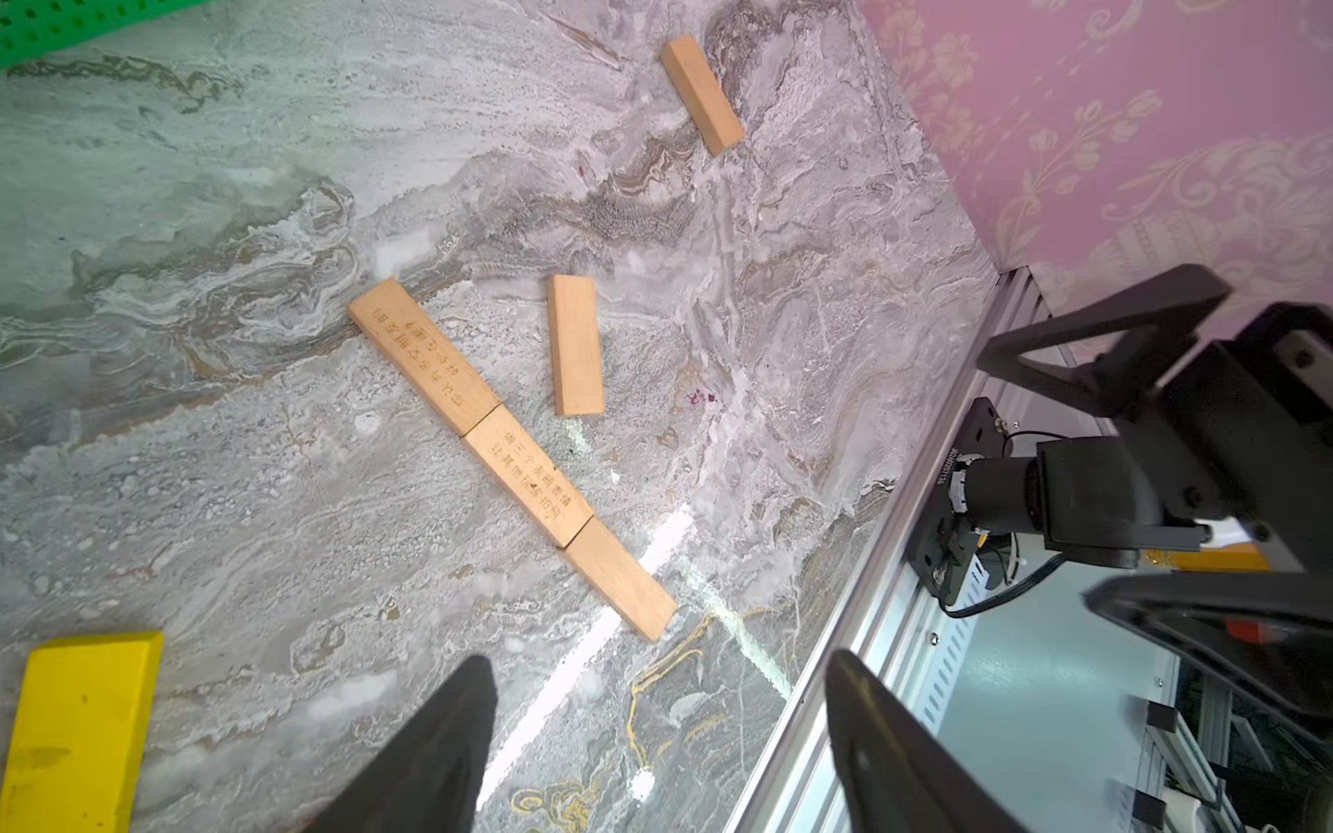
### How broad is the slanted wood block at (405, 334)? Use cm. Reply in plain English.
A grasp on the slanted wood block at (405, 334) requires a jaw opening of about 2.5 centimetres.

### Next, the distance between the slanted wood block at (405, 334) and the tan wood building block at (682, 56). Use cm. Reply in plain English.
The Euclidean distance from the slanted wood block at (405, 334) to the tan wood building block at (682, 56) measures 26.1 centimetres.

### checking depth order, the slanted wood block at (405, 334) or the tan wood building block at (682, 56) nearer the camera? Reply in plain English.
In the comparison between the slanted wood block at (405, 334) and the tan wood building block at (682, 56), the closer to the camera is the slanted wood block.

